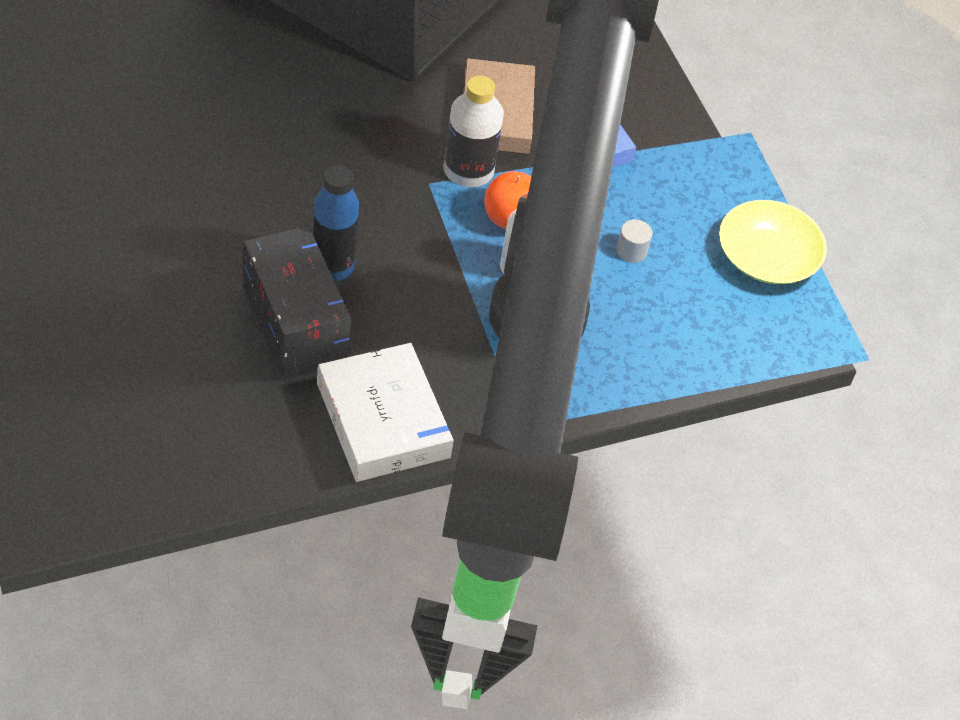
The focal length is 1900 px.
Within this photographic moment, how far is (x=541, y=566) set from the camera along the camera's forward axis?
2694 mm

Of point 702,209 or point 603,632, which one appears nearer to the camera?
point 702,209

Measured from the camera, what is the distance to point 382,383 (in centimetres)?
192.5

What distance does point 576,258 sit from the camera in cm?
145.2

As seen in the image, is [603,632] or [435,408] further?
[603,632]

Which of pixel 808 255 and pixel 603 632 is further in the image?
pixel 603 632

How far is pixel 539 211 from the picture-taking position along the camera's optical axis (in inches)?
57.68

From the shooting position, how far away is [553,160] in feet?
4.850

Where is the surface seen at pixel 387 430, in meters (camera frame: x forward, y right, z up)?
(1.891, -0.092, -0.070)

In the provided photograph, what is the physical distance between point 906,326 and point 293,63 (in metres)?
1.241

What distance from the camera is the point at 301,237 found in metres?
1.973

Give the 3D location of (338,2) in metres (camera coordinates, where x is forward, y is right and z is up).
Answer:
(2.203, -0.164, 0.415)

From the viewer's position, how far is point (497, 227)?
211.2cm

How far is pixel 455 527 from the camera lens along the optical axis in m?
1.387

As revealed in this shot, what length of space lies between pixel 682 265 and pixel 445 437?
0.382 m

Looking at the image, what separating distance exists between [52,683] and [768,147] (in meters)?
1.510

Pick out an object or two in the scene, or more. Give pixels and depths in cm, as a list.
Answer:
- bottle (337,221): 196.4 cm
- block (456,689): 162.3 cm

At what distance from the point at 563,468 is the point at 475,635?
203mm
